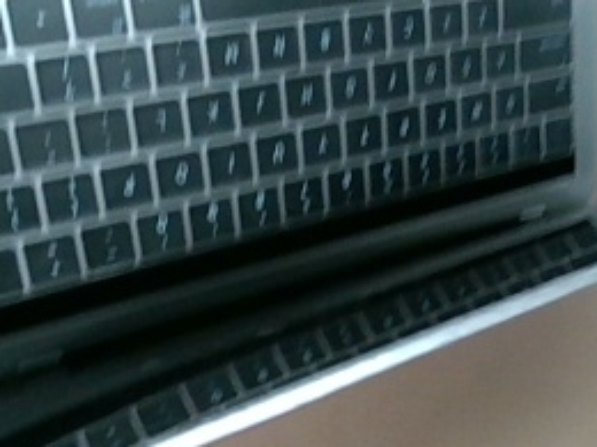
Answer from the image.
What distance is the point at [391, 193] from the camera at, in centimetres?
35.9 centimetres.
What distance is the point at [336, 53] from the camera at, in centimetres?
33.2 centimetres.
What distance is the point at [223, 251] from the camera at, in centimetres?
32.5 centimetres.
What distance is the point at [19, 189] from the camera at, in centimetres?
28.2 centimetres.
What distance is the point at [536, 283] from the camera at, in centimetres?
33.7 centimetres.
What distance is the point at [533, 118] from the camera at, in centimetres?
39.2 centimetres.
